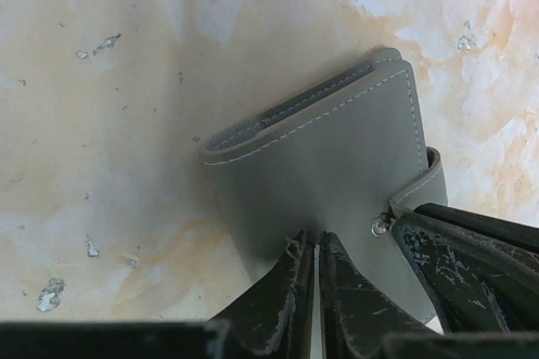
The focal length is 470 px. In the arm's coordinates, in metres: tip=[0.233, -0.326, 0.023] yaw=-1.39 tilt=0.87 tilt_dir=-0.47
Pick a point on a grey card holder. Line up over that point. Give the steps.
Grey card holder: at (326, 163)
Where the gripper would land: (288, 231)
Error right in the picture: about 0.004 m
Error up in the picture: about 0.025 m
Picture right, in the arm's axes = (cos(yaw), sin(yaw)) = (cos(-1.39), sin(-1.39)) = (0.180, -0.984)
Picture up, in the arm's axes = (-sin(yaw), cos(yaw)) = (0.984, 0.180)
Move = error right * picture right + error up * picture up = 0.004 * (0.180, -0.984) + 0.025 * (0.984, 0.180) = (0.025, 0.001) m
New position = tip + move = (0.233, -0.326) + (0.025, 0.001) = (0.258, -0.325) m
Distance to move = sqrt(0.025^2 + 0.001^2) = 0.025 m
Lined up already (within 0.02 m)? 0.025 >= 0.02, so no
